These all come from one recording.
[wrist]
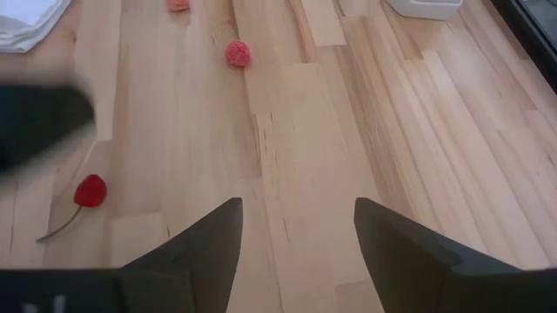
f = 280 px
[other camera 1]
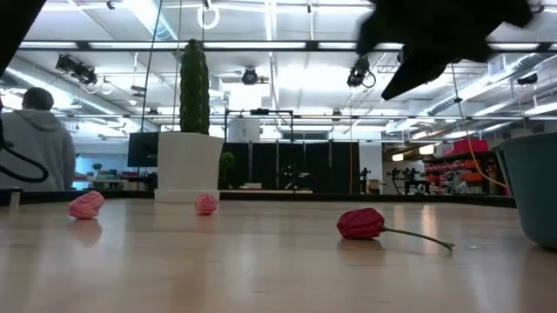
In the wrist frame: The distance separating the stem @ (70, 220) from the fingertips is 232 mm.
